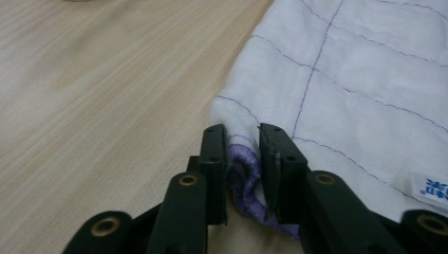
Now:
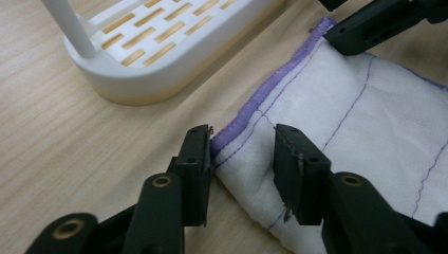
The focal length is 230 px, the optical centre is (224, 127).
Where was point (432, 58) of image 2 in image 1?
out of view
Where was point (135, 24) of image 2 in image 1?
out of view
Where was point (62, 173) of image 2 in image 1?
[28, 41]
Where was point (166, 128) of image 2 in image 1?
[107, 12]
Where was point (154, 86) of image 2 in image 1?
out of view
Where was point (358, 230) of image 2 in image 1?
on the gripper
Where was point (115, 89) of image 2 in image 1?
out of view
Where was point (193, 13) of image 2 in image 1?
out of view
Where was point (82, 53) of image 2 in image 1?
out of view
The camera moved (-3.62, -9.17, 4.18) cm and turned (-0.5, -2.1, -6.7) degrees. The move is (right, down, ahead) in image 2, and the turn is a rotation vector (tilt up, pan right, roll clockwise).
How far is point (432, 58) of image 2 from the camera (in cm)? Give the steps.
In image 1: out of view, so can't triangulate
Depth ≈ 15.5 cm
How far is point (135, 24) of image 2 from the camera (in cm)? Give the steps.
In image 1: out of view, so can't triangulate
Depth ≈ 13.6 cm
